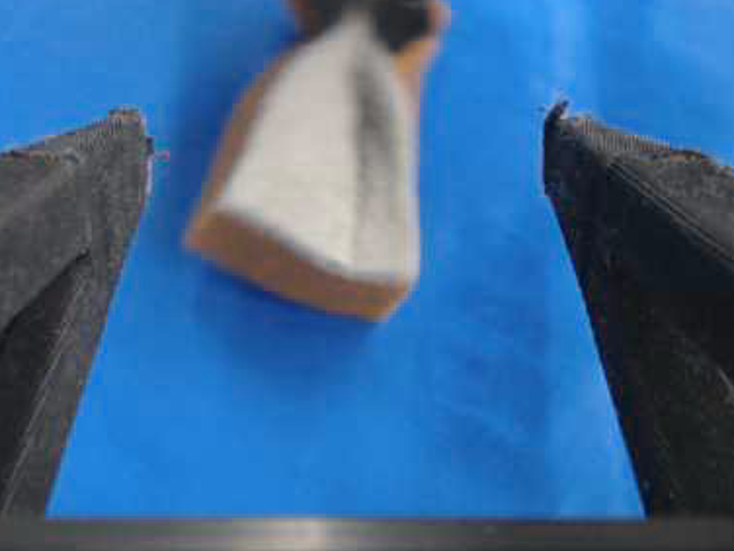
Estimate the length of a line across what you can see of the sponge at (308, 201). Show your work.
Physical size ~ 6.7 cm
Edge pixels: (297, 298), (328, 29)
Size in pixels = sqrt((328 - 297)**2 + (298 - 29)**2) = 271 px
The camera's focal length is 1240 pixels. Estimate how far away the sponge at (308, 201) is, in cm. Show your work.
Depth = focal length * physical size / size in pixels = 1240 * 6.7 / 271 = 30.7 cm
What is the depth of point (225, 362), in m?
0.317
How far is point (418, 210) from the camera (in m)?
0.345
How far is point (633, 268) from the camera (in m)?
0.131
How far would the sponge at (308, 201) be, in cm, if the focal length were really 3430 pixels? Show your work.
Depth = focal length * physical size / size in pixels = 3430 * 6.7 / 271 = 84.8 cm
